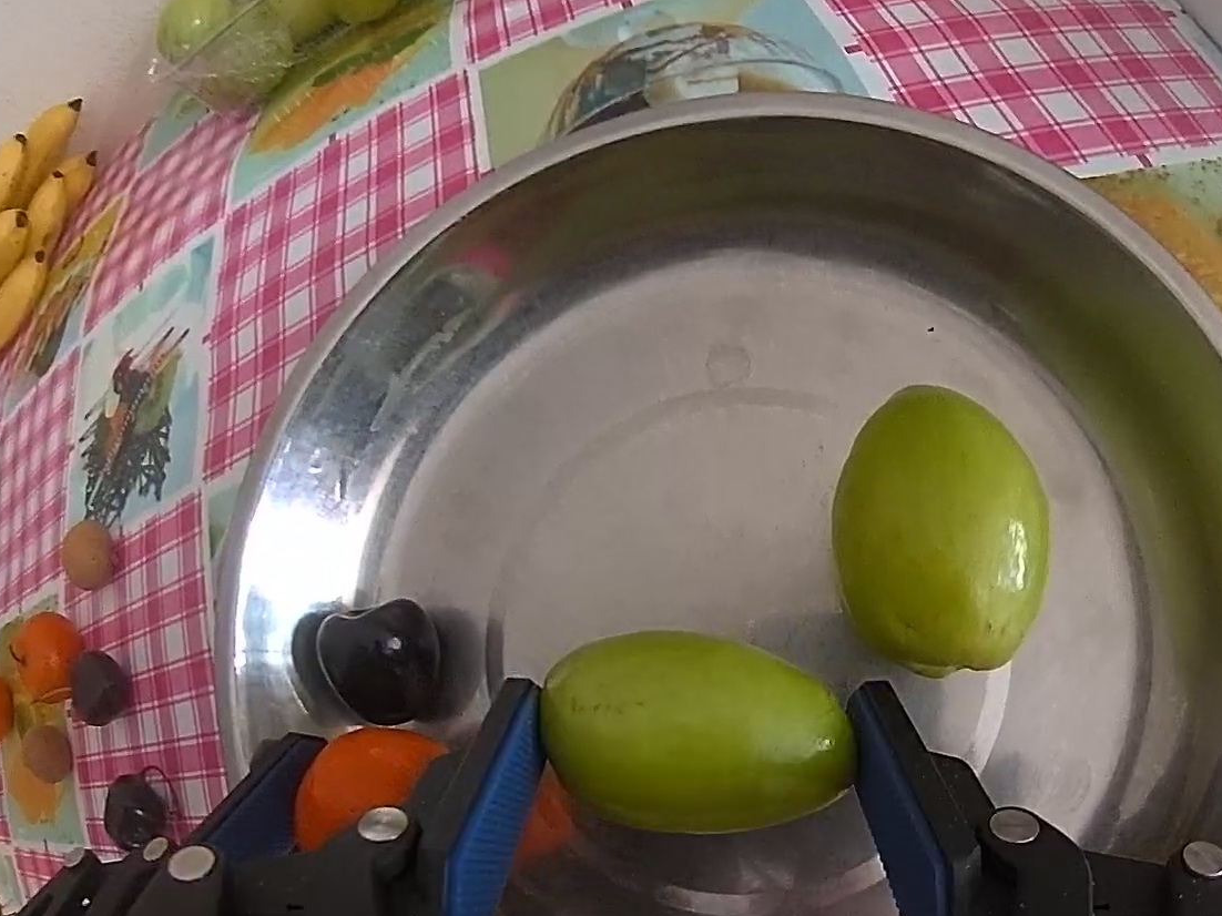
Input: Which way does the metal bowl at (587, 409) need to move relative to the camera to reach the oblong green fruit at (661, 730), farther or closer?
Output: closer
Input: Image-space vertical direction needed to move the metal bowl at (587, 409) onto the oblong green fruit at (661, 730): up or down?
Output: down
